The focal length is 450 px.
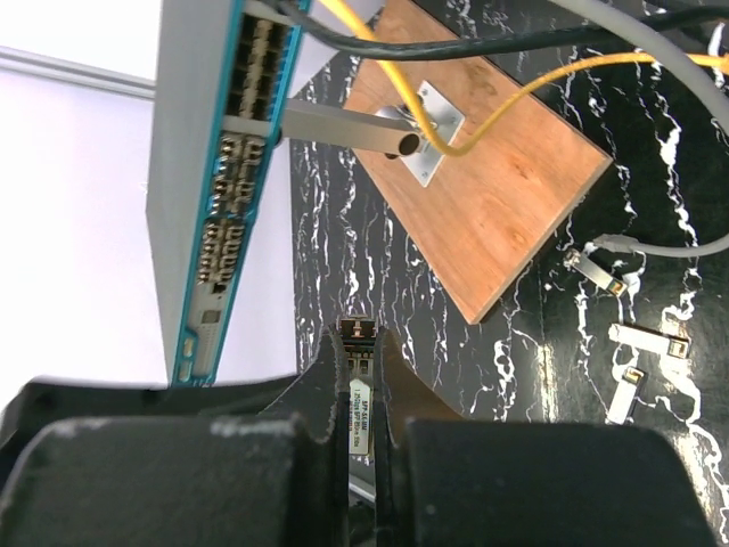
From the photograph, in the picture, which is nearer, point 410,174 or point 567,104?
point 567,104

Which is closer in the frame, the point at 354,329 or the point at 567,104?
the point at 354,329

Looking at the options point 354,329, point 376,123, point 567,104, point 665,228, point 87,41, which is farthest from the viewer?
point 87,41

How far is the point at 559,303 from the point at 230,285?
304mm

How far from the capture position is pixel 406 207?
605 mm

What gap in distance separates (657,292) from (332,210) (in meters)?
0.554

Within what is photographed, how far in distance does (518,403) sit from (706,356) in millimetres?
184

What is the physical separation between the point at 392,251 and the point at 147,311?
49.0cm

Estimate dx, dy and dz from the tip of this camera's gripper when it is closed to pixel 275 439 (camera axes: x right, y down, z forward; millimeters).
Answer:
(-7, -4, -108)

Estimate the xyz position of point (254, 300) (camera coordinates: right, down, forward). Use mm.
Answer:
(-240, 46, 937)

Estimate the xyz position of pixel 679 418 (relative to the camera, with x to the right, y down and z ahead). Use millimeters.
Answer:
(240, 109, 341)

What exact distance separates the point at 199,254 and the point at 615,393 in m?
0.360

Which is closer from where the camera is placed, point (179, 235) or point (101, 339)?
point (179, 235)

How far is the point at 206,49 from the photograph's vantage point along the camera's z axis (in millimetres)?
274

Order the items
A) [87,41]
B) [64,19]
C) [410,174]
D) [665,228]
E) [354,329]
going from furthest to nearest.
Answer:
[87,41]
[64,19]
[410,174]
[665,228]
[354,329]

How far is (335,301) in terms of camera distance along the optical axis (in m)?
0.792

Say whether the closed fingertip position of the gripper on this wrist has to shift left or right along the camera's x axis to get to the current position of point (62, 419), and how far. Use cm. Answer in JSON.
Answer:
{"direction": "left", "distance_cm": 10.4}

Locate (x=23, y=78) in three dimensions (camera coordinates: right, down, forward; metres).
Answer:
(-0.583, -0.338, 0.745)

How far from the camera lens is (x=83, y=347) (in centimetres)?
76.7

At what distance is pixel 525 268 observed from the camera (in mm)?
461

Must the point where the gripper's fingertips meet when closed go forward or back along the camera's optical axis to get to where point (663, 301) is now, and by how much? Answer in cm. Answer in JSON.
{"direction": "forward", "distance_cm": 20.2}

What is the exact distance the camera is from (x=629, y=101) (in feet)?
1.226

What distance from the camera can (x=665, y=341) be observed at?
34.5 cm

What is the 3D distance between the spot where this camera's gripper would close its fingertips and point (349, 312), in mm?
604

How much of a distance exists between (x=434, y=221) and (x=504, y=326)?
6.17 inches

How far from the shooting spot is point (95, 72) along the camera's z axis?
0.784 m

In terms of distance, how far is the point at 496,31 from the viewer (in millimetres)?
492
